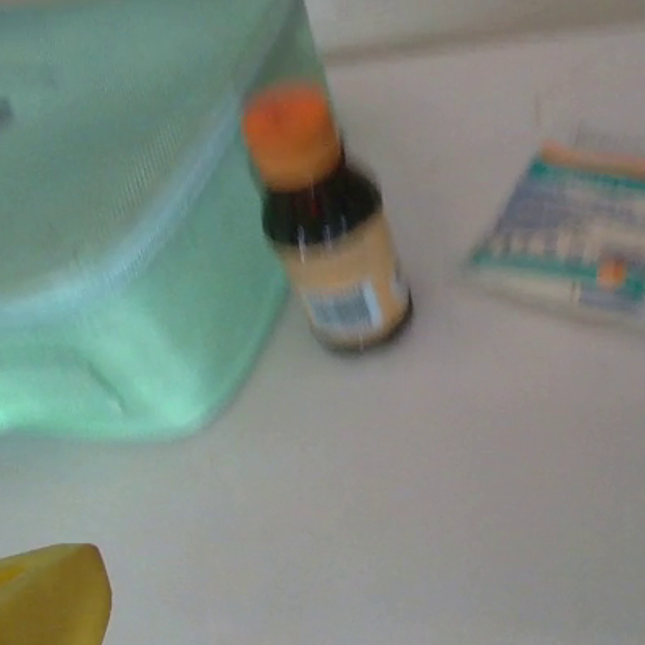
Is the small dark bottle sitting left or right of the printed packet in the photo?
left
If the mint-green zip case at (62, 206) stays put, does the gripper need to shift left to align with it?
yes
